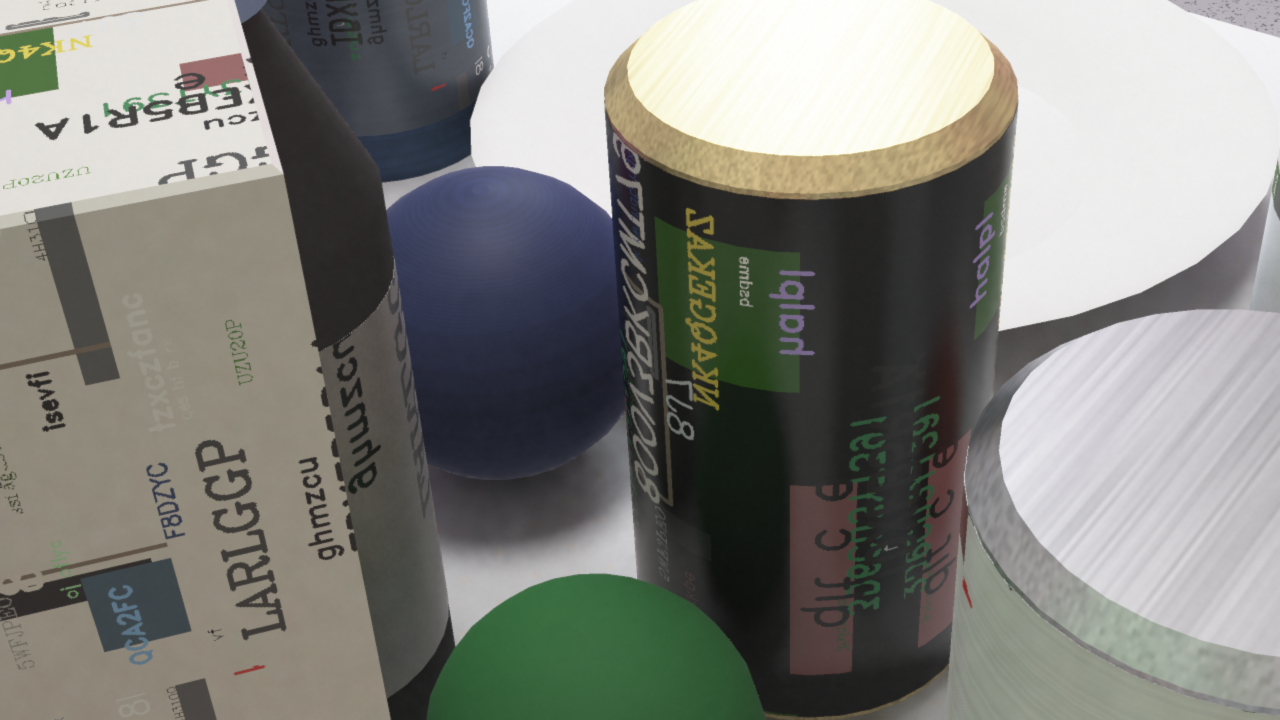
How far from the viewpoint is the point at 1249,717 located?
0.200 m

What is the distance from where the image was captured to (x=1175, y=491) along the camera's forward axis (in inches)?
8.69

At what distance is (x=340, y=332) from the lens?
28.2 cm

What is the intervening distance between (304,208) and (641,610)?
0.268 ft

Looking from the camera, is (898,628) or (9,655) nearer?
(9,655)

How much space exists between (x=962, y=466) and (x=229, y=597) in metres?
0.161

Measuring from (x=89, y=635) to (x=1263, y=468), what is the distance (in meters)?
0.139

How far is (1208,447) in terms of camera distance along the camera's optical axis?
22.7 cm

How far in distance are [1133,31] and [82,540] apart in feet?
1.337

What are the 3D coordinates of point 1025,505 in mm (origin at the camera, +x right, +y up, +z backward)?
(47, -18, -220)

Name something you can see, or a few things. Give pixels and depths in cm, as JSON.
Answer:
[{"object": "can", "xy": [809, 325], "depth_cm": 27.8}]

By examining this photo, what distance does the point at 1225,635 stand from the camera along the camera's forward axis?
0.202 metres

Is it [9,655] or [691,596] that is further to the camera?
[691,596]

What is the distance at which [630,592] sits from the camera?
0.954 feet

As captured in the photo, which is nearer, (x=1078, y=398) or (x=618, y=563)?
(x=1078, y=398)

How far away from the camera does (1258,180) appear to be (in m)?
0.440

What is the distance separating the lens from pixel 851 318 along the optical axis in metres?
0.278

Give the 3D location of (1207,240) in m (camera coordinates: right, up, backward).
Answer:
(0.132, 0.028, -0.421)
